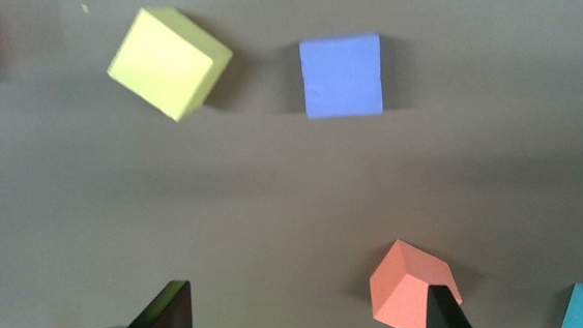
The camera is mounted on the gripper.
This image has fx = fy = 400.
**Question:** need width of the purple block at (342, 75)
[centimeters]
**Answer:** 5.8cm

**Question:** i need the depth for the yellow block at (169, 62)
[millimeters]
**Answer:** 304mm

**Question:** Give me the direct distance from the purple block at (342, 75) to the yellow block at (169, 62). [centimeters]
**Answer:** 13.2cm

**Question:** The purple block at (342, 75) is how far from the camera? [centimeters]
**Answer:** 30.3cm

